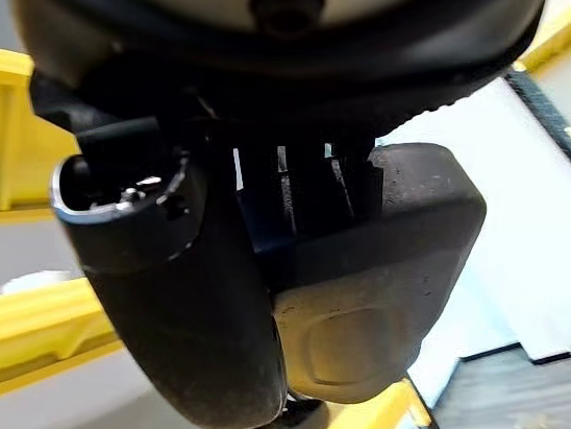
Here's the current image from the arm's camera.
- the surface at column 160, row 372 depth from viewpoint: 3.0 in.
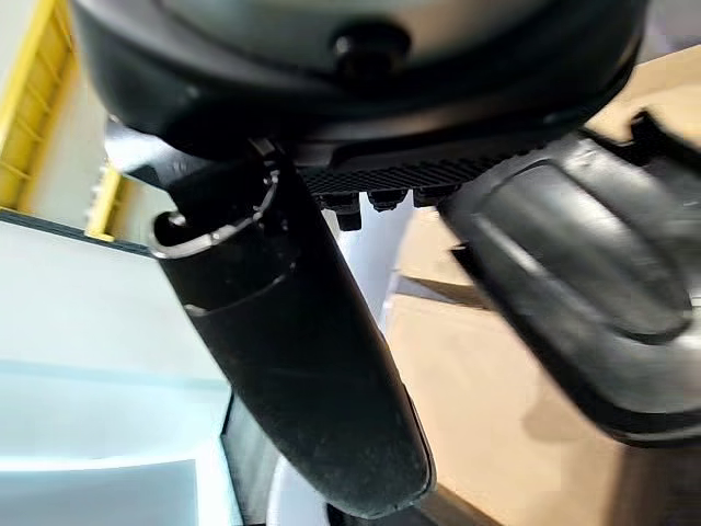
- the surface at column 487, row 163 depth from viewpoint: 2.7 in.
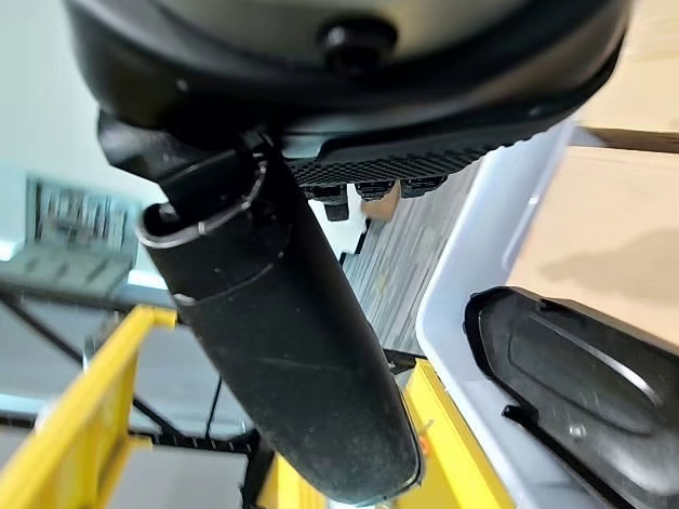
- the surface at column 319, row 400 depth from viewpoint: 3.0 in.
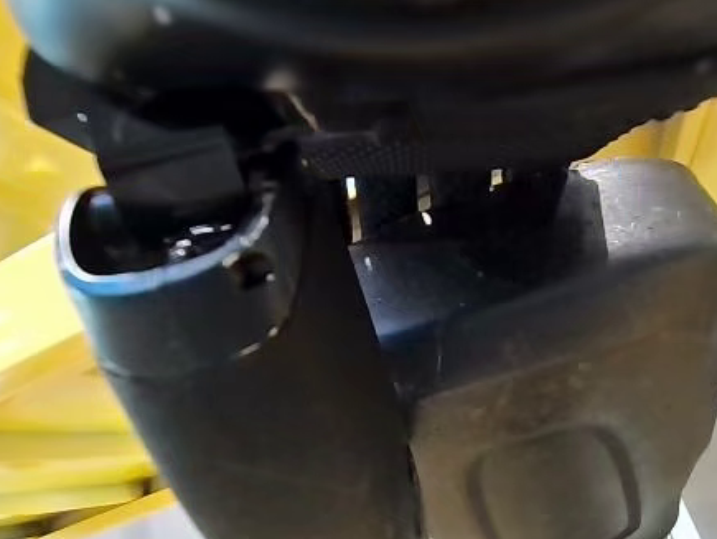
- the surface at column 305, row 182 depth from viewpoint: 2.6 in.
